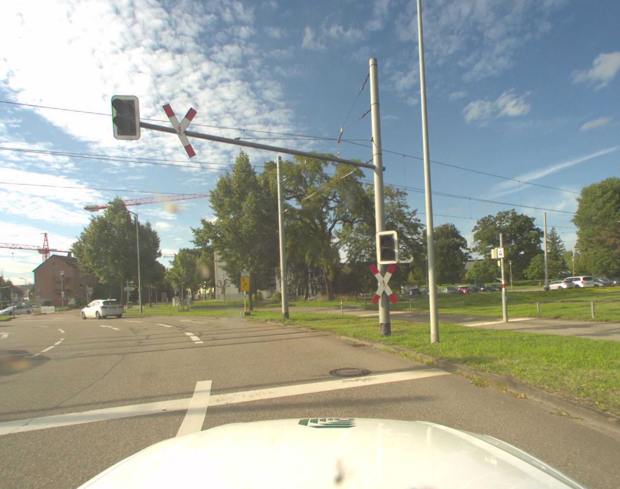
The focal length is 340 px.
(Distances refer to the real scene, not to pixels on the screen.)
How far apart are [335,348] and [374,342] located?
126cm

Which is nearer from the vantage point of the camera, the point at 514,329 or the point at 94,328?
the point at 514,329

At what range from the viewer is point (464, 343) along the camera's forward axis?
7863mm

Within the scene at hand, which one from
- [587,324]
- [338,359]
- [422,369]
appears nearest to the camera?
[422,369]

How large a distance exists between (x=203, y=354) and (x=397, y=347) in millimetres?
4962

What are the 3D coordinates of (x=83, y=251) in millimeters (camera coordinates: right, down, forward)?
(-21699, 741, 33827)

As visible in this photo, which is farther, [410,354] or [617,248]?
[617,248]

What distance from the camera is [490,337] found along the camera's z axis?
28.0 feet

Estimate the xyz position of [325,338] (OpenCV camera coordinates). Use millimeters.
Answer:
(509, 2977, 10643)

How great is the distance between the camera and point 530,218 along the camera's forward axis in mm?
70307

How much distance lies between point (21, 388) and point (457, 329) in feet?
36.6

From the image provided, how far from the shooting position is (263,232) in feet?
75.8

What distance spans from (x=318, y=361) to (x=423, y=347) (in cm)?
246

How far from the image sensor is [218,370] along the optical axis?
6.63 metres

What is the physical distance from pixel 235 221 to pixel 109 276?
907 inches

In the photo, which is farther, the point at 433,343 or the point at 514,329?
the point at 514,329

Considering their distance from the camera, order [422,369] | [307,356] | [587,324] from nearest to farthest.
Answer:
[422,369] < [307,356] < [587,324]

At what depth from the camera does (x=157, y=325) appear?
18494mm

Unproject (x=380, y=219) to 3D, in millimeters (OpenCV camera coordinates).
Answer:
(7911, -2630, 38593)

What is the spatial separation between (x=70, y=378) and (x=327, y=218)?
2133cm

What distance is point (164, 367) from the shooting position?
7.16 m

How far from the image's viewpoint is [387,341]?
9.05m

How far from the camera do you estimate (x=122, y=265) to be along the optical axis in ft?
112
